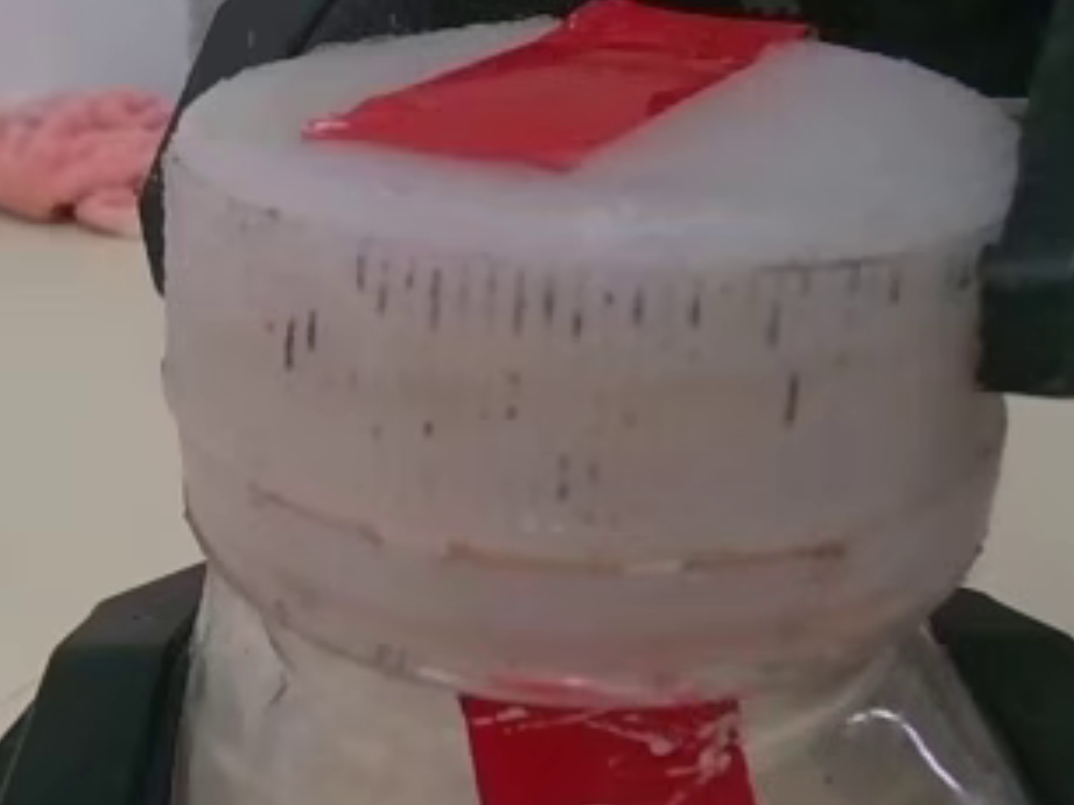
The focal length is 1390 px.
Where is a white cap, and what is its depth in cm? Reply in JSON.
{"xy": [634, 425], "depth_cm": 5.6}
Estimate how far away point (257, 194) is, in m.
0.059
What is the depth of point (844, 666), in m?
0.064
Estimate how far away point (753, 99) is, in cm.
6.8
